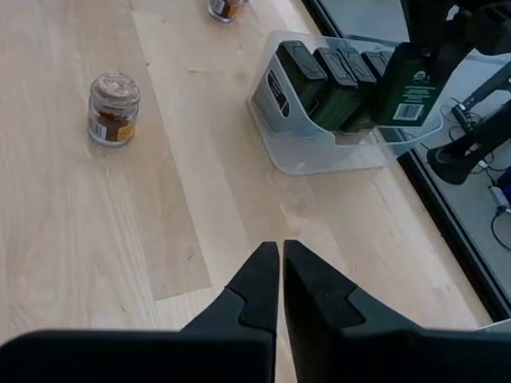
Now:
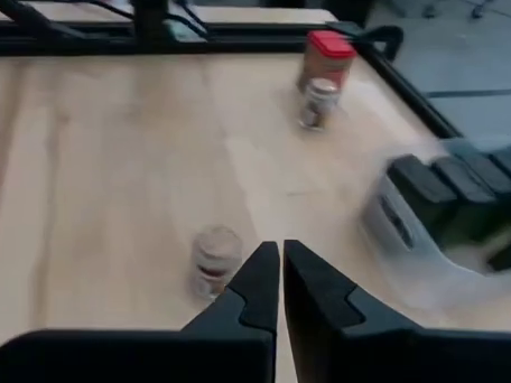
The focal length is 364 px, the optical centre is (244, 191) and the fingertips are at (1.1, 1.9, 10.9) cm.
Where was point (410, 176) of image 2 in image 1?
[294, 55]
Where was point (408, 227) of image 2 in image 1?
[287, 100]
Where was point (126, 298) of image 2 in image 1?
[17, 135]
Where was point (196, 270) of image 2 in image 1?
[93, 112]
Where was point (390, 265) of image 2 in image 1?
[272, 138]
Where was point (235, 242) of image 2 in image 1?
[133, 89]
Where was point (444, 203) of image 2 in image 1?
[318, 81]
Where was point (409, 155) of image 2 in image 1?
[297, 40]
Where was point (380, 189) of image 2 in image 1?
[269, 68]
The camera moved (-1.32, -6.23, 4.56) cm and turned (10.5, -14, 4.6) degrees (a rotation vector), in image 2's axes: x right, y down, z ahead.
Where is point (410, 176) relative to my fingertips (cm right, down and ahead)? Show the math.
Same point in image 1: (294, 55)
Lens distortion: small
Corrected for the turn = (294, 55) rotated by (-10.5, 14, -4.6) degrees = (376, 114)
Disparity in y = 114 - 176 = -62 px
Pixels from centre = 114 - 191 = -77 px
Depth = (focal length · move down - pixels from centre · move ahead) / disparity = (364 · (-6.23) - (-77) · 4.56) / (-62) = (-2267.72 - (-351.12)) / (-62) = -1916.6 / (-62) = 30.9 cm
Right of the camera = (x - centre x) · depth / focal length = (410 - 244) · 30.9 / 364 = 14.1 cm
Down from the camera = (y - centre y) · depth / focal length = (176 - 191) · 30.9 / 364 = -1.3 cm
Offset = (right, down, depth) - fingertips = (14.1, -1.3, 30.9) - (1.1, 1.9, 10.9) = (13.0, -3.2, 20.0) cm
If I closed now, would that point be between the fingertips? no
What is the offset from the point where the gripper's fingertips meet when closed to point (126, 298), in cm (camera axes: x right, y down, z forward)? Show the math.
Same point in image 1: (17, 135)
Lens distortion: small
Corrected for the turn = (17, 135) rotated by (-10.5, 14, -4.6) degrees = (126, 218)
Disparity in y = 218 - 298 = -80 px
Pixels from centre = 218 - 191 = 27 px
Depth = (focal length · move down - pixels from centre · move ahead) / disparity = (364 · (-6.23) - 27 · 4.56) / (-80) = (-2267.72 - 123.12) / (-80) = -2390.84 / (-80) = 29.9 cm
Right of the camera = (x - centre x) · depth / focal length = (126 - 244) · 29.9 / 364 = -9.7 cm
Down from the camera = (y - centre y) · depth / focal length = (298 - 191) · 29.9 / 364 = 8.8 cm
Offset = (right, down, depth) - fingertips = (-9.7, 8.8, 29.9) - (1.1, 1.9, 10.9) = (-10.8, 6.9, 19.0) cm
If I closed now, would that point be between the fingertips? no
